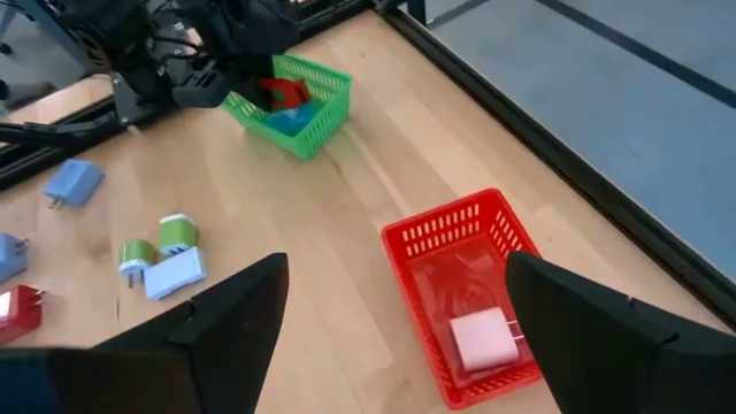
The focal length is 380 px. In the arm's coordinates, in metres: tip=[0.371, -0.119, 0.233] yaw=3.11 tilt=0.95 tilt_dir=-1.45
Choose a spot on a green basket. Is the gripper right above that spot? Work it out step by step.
Green basket: pixel (328, 82)
Going straight down, the gripper lands at: (434, 374)
Offset right in the picture ≈ -0.103 m
Offset up in the picture ≈ 0.347 m
Picture right, in the arm's axes = (cos(yaw), sin(yaw)) = (cos(3.11), sin(3.11)) = (-1.000, 0.032)
Picture up, in the arm's axes = (-sin(yaw), cos(yaw)) = (-0.032, -1.000)
Move = offset right · picture right + offset up · picture up = -0.103 · (-1.000, 0.032) + 0.347 · (-0.032, -1.000) = (0.092, -0.350) m
New position = tip + move = (0.371, -0.119) + (0.092, -0.350) = (0.463, -0.469) m
Length of the move = √(0.092² + (-0.350)²) = 0.362 m
Lined up (within 0.02 m)? 0.362 ≥ 0.02, so no
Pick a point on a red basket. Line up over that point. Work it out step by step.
Red basket: pixel (451, 243)
Going straight down, the gripper lands at: (434, 374)
Offset right in the picture ≈ 0.025 m
Offset up in the picture ≈ 0.127 m
Picture right, in the arm's axes = (cos(yaw), sin(yaw)) = (cos(3.11), sin(3.11)) = (-1.000, 0.032)
Picture up, in the arm's axes = (-sin(yaw), cos(yaw)) = (-0.032, -1.000)
Move = offset right · picture right + offset up · picture up = 0.025 · (-1.000, 0.032) + 0.127 · (-0.032, -1.000) = (-0.029, -0.126) m
New position = tip + move = (0.371, -0.119) + (-0.029, -0.126) = (0.342, -0.245) m
Length of the move = √((-0.029)² + (-0.126)²) = 0.129 m
Already lined up (within 0.02 m)? 0.129 ≥ 0.02, so no
